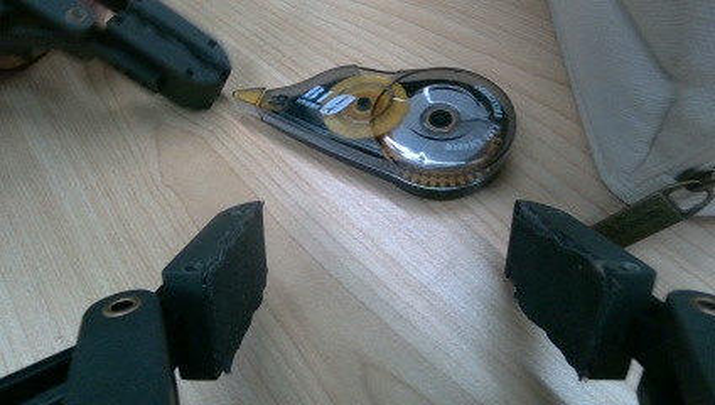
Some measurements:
Seen from the camera, the dispenser near [397, 127] lies at a depth of 0.122 meters.
The estimated depth of the spot at pixel [567, 372] from the camera is 0.093 meters.
The distance separating the spot at pixel [567, 372] and the dispenser near [397, 127] is roughly 0.085 meters.
Seen from the camera, the spot at pixel [506, 242] lies at a depth of 0.112 meters.
In this photo, of the spot at pixel [525, 233] and the spot at pixel [437, 205], the more distant one is the spot at pixel [437, 205].
The distance from the camera to the spot at pixel [521, 321] is 0.100 meters.
The spot at pixel [66, 120] is farther from the camera than the spot at pixel [515, 329] by 0.063 meters.
